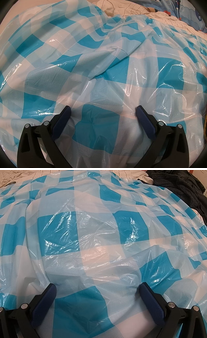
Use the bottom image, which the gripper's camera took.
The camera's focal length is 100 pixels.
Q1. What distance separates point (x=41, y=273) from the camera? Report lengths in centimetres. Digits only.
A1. 9.8

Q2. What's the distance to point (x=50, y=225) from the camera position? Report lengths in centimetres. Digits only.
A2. 11.1

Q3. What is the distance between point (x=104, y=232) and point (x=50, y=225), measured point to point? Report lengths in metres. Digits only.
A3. 0.071

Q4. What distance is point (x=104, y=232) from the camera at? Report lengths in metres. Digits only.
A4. 0.135

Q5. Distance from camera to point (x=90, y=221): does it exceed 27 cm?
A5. No.

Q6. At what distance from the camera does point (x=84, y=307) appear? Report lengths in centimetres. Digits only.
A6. 9.0

